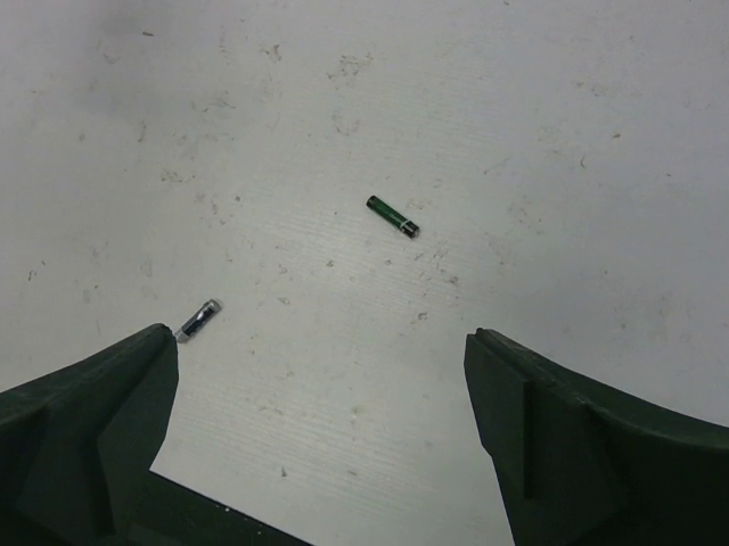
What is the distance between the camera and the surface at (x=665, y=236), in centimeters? 33.9 centimeters
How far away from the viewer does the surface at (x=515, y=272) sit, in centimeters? 35.0 centimeters
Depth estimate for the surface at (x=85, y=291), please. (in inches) 15.7 inches
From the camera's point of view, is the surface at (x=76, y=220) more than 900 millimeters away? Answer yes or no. no
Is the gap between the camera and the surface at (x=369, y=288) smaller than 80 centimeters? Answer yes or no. yes
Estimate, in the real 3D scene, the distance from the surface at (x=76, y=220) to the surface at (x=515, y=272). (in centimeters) 36.1 centimeters
